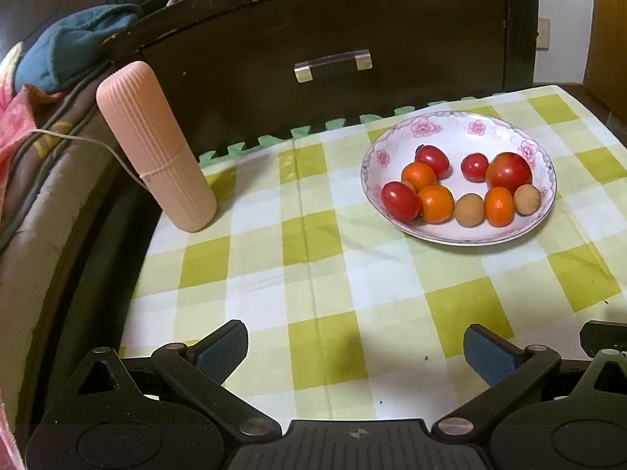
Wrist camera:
If this photo were rotated a quarter turn anticlockwise, which part would the red fruit @ <508, 171> end up in, top or bottom?

Top

If a robot used the red tomato @ <403, 203>'s position as its estimate of where the red fruit @ <508, 171> is, which way would that estimate be off in the image, right or left?

Left

